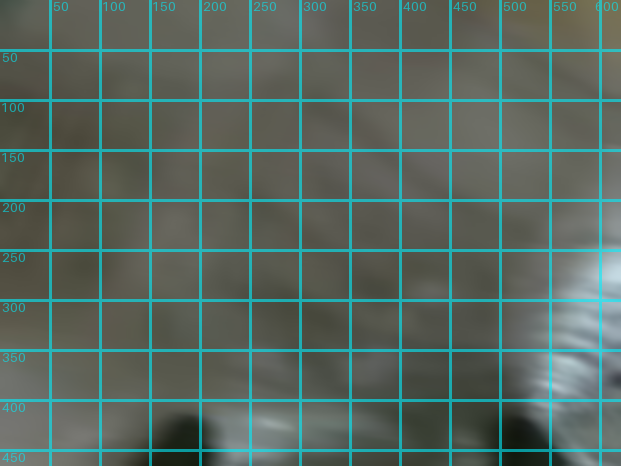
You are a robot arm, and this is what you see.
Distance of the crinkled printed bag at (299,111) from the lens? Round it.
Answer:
Approximately 12 centimeters
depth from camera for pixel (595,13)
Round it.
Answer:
Approximately 11 centimeters
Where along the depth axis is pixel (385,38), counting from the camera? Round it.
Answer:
Approximately 12 centimeters
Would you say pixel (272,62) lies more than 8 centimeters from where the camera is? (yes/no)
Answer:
Yes
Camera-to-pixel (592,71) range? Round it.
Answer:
Approximately 11 centimeters
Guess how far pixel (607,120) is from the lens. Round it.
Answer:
Approximately 11 centimeters
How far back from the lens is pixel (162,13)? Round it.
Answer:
Approximately 12 centimeters
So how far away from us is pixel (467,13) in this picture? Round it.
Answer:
Approximately 11 centimeters
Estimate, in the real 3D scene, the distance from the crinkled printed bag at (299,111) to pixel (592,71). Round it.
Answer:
Approximately 4 centimeters
